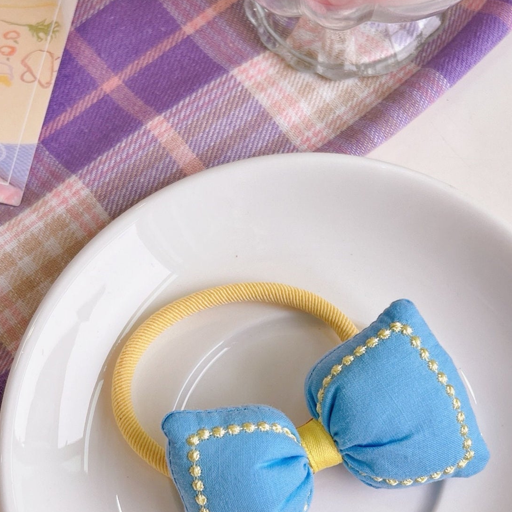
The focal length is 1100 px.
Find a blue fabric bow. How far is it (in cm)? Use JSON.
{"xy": [363, 422], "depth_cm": 25.2}
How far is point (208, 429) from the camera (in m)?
0.249
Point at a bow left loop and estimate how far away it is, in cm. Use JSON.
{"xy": [238, 482], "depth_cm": 24.5}
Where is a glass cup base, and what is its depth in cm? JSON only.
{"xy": [341, 44], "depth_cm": 31.1}
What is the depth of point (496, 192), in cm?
31.0
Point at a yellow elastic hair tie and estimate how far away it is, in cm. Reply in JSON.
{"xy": [199, 303], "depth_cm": 27.6}
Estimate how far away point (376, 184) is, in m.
0.282
